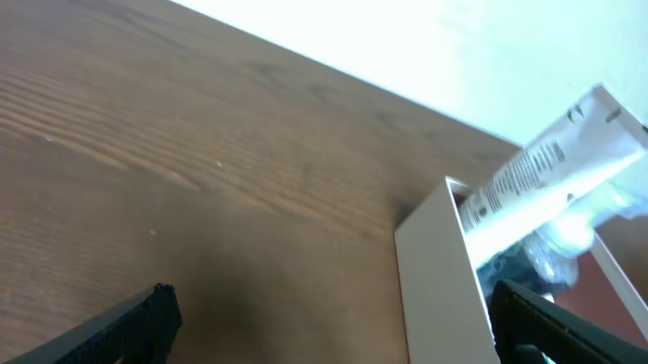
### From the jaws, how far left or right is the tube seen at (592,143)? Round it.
16 centimeters to the right or so.

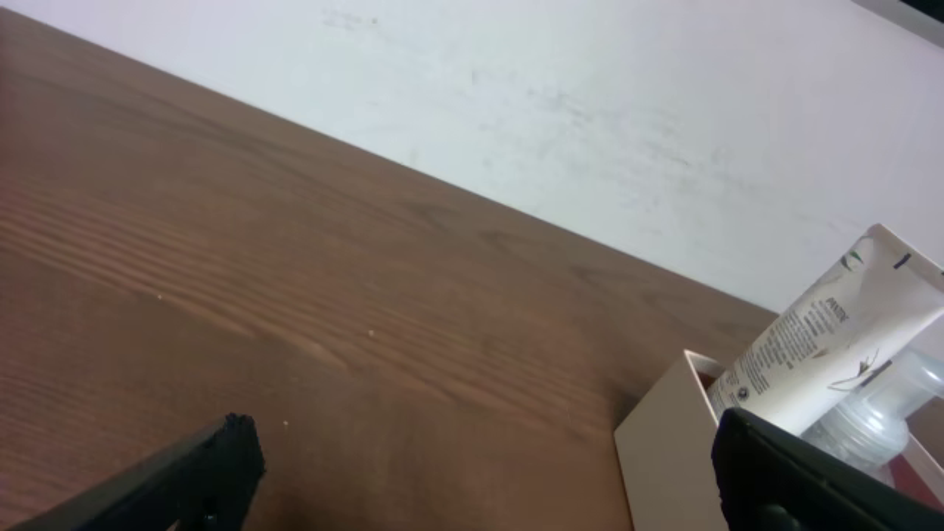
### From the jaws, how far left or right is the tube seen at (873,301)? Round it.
19 centimeters to the right or so.

